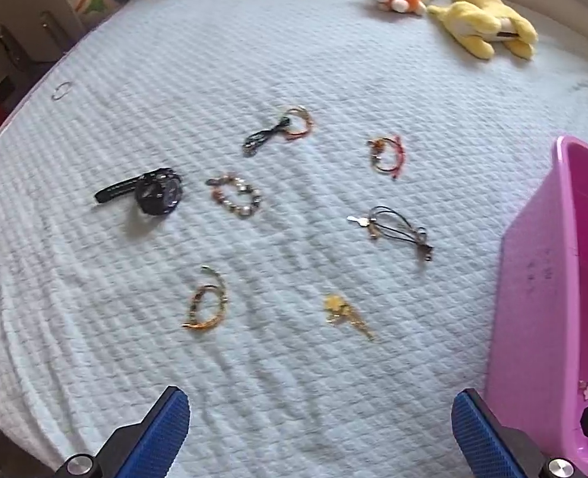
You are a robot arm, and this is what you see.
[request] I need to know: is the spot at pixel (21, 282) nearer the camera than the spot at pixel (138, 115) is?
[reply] yes
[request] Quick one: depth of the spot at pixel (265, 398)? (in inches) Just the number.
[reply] 14.5
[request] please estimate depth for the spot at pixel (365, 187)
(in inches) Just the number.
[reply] 19.3
